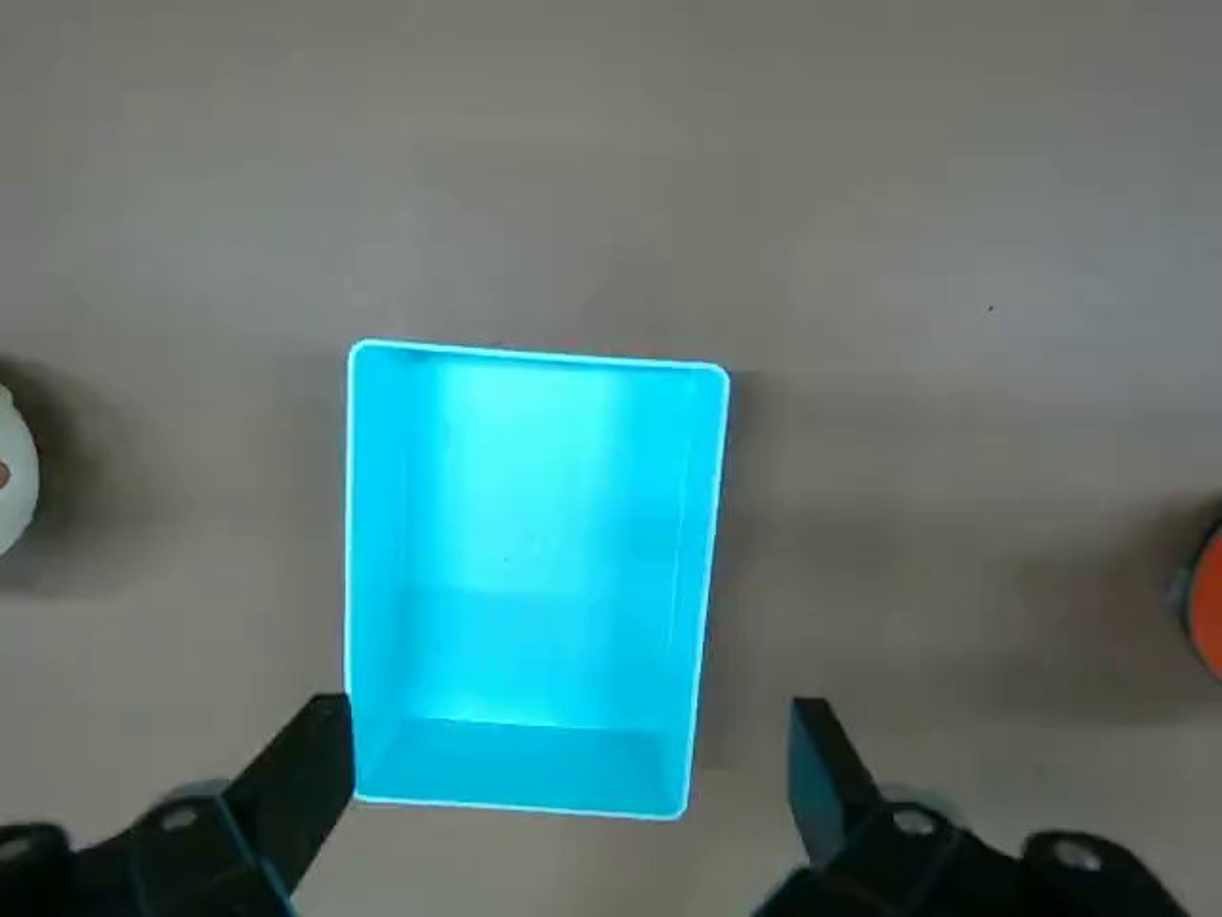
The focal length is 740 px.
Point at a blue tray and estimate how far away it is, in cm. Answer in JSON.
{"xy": [531, 491], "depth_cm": 58.7}
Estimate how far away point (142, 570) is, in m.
0.60
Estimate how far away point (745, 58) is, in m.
0.53
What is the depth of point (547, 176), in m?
0.55
